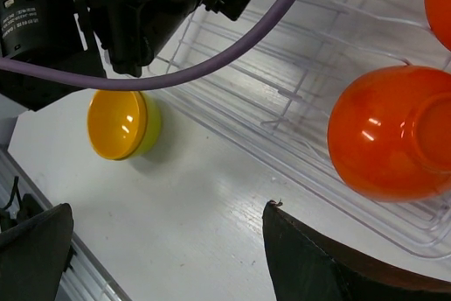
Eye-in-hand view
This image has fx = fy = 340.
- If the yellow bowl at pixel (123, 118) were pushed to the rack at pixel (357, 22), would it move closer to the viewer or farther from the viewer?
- Closer
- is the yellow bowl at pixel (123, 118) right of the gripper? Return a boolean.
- False
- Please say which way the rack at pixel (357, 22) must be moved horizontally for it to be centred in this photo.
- Left
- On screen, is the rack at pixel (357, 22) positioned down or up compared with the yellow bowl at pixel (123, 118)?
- Up
